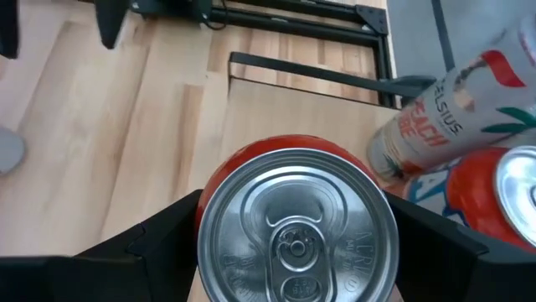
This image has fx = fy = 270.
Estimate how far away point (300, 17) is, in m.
0.50
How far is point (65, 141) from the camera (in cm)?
36.2
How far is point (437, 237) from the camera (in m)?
0.07
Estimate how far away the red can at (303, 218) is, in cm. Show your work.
Real size: about 5.6 cm
Opposite edges: (195, 218), (394, 218)
Size in the image = 394 - 195 = 199 px
Distance = focal length * real size / size in the image = 270 * 5.6 / 199 = 7.6 cm
